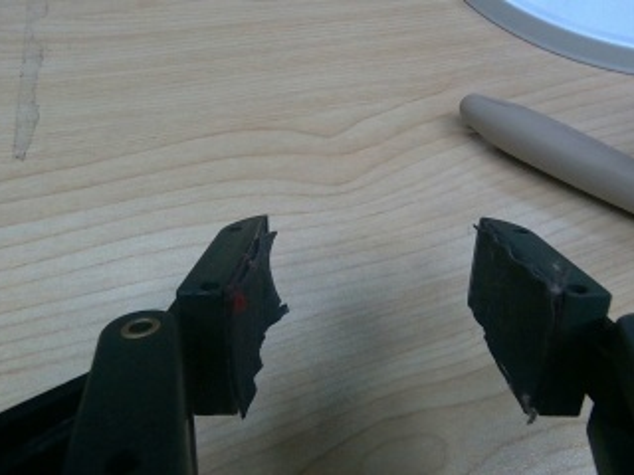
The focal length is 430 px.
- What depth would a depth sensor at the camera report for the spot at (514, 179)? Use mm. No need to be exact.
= 165
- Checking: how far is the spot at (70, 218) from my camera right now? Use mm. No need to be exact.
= 156
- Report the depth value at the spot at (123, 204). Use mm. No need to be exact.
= 160
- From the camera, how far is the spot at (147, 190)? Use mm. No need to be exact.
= 163
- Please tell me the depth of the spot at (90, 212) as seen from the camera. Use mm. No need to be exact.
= 158
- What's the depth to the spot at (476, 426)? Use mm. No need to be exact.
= 119
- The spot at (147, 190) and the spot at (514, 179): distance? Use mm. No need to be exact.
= 140
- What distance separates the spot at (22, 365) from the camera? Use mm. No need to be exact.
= 130
